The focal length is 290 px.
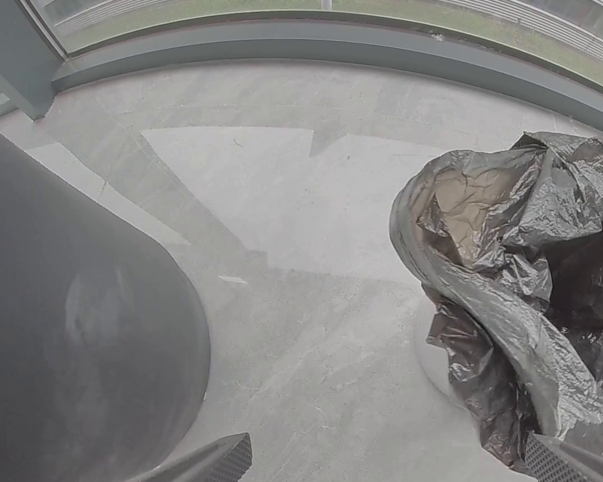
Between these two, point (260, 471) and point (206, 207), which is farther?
point (206, 207)

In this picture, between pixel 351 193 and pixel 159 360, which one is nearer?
pixel 159 360

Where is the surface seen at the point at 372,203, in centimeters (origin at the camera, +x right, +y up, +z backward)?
(9.7, 5.4, -40.1)

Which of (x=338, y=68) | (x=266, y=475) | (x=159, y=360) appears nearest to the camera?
(x=159, y=360)

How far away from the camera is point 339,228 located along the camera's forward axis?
39.5cm

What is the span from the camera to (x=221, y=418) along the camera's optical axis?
13.21 inches

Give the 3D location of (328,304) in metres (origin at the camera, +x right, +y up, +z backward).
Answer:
(0.032, -0.079, -0.362)

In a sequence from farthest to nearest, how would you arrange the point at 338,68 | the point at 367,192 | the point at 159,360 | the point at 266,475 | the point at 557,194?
the point at 338,68, the point at 367,192, the point at 266,475, the point at 159,360, the point at 557,194

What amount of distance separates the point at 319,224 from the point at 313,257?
0.158ft

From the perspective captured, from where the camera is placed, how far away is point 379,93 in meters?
0.47

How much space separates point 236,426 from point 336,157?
0.40 meters

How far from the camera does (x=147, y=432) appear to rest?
8.71 inches

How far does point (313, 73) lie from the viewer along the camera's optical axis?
510 mm

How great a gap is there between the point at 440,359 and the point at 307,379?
169 mm

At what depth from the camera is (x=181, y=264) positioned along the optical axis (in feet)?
1.37

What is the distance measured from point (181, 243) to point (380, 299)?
11.60 inches

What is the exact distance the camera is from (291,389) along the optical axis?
0.33 metres

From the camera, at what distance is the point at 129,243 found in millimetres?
281

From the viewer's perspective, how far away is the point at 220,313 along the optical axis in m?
0.38

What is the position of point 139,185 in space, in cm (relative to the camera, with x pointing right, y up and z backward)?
(-27.3, 9.8, -48.4)

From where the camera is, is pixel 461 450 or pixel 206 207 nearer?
pixel 461 450

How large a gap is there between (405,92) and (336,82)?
122mm

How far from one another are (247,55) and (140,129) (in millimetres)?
240
